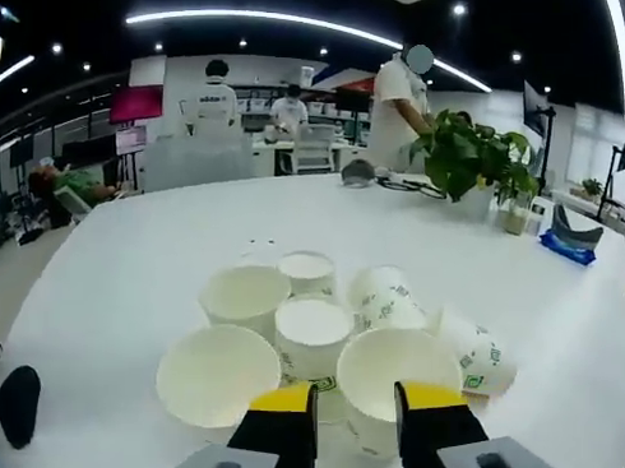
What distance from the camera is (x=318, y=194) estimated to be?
32.47 inches

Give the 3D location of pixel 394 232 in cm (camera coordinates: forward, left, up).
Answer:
(55.1, -17.3, 0.4)

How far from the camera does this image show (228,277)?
22.0 centimetres

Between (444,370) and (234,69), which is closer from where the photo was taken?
(444,370)

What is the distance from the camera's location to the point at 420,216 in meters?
0.670

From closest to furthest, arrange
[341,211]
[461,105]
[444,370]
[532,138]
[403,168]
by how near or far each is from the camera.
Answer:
[444,370] < [341,211] < [403,168] < [532,138] < [461,105]

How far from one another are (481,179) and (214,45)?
501.9 centimetres

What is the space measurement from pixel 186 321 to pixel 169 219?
402mm

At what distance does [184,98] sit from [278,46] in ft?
6.560

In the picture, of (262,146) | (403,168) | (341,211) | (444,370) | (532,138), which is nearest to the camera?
(444,370)

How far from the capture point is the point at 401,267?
0.409m

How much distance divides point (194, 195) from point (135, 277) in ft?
1.638

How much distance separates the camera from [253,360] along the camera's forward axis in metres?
0.142

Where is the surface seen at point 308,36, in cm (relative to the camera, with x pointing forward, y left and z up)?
(402.5, 24.5, 366.3)

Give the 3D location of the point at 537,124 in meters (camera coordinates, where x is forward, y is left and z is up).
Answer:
(1.433, -1.699, 0.931)

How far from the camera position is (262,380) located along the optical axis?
129mm

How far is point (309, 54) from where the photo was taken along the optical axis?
472.9 cm

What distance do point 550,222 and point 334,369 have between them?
109.1 centimetres

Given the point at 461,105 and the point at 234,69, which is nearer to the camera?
the point at 234,69

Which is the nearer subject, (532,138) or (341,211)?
(341,211)

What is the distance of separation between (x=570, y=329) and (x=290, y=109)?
4118mm

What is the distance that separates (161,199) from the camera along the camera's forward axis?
2.567ft

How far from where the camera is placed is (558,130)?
3373 mm
